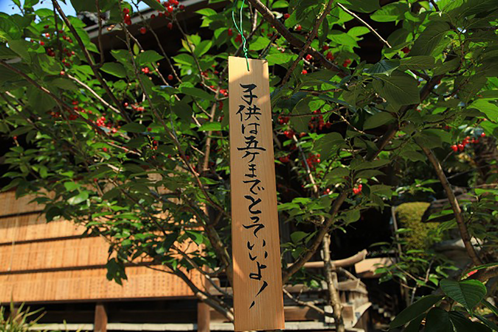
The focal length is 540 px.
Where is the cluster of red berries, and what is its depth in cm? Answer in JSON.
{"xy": [465, 143], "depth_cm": 129.7}
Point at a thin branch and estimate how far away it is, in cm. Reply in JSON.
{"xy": [453, 206], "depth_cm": 102.4}
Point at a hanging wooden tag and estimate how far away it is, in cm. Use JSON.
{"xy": [254, 200], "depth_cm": 77.7}
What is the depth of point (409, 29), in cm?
93.2
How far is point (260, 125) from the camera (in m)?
0.798
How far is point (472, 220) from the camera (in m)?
1.041
